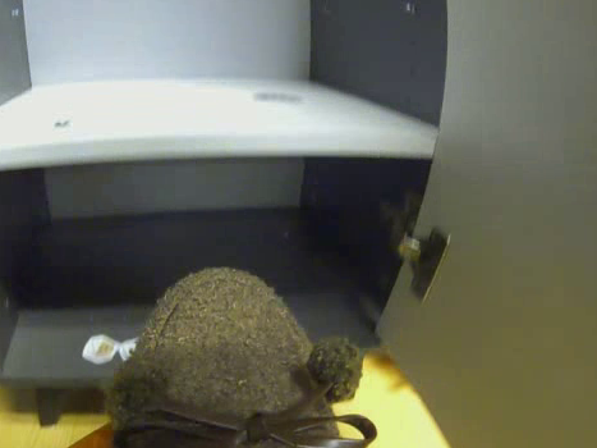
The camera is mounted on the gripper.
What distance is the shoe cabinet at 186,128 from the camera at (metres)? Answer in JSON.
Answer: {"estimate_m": 0.232}
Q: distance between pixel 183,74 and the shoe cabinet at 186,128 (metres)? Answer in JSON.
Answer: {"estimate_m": 0.265}
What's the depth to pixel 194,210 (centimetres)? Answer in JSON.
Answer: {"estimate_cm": 54.7}
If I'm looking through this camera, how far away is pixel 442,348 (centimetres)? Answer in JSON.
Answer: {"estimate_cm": 27.8}
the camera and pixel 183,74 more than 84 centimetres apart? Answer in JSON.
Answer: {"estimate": false}
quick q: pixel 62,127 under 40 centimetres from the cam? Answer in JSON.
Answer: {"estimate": true}
